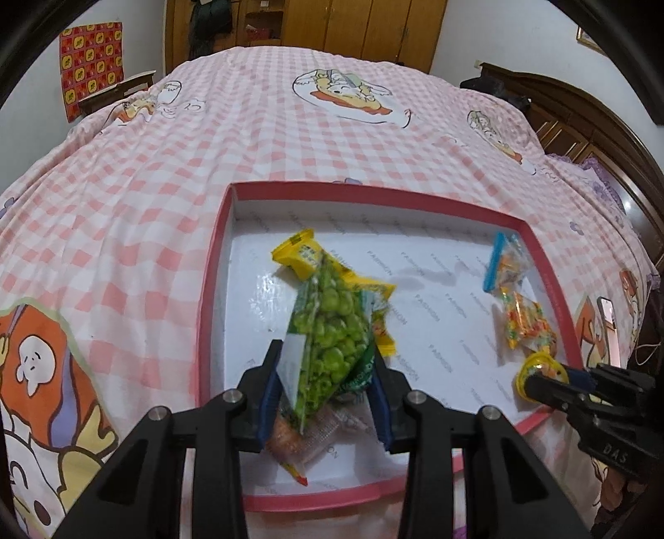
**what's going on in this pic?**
A black gripper is at a bag of green round items in a shallow box with other small packets, all on a bed with a cartoon-print cover, while another gripper reaches in from the right.

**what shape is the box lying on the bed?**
Rectangular, shallow

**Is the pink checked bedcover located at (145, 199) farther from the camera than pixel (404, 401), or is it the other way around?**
The pink checked bedcover located at (145, 199) is more distant.

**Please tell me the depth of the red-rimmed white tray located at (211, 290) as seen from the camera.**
11.9 cm, roughly.

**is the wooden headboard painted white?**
No, the headboard is dark brown.

